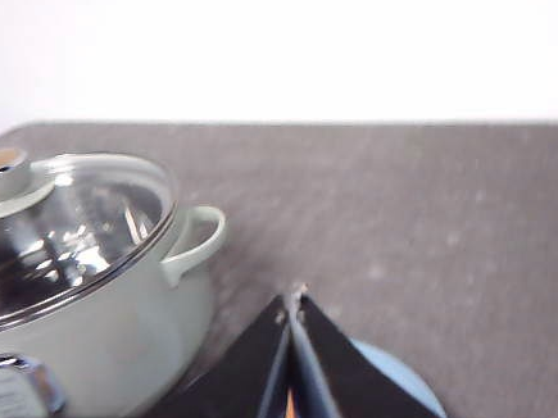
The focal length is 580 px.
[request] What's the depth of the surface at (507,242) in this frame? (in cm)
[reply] 54.6 centimeters.
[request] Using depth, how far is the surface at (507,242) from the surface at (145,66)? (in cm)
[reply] 64.2 centimeters.
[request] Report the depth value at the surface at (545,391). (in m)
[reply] 0.400 meters.
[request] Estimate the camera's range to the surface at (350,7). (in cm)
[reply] 76.8 centimeters.
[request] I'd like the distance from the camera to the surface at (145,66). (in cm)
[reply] 94.0 centimeters.
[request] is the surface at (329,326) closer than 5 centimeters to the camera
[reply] No.
